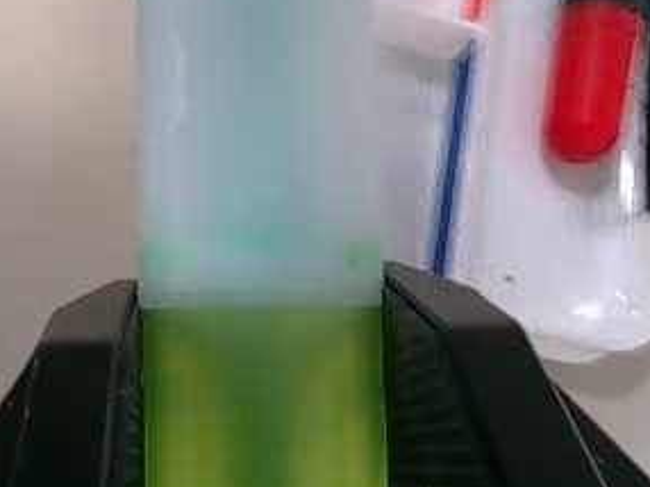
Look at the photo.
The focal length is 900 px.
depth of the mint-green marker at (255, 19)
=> 88 millimetres
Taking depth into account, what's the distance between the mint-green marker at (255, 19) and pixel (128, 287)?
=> 30 millimetres
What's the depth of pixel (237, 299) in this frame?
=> 87 millimetres
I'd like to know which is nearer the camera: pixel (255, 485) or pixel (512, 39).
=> pixel (255, 485)
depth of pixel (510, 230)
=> 201 millimetres
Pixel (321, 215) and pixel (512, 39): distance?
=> 138 millimetres
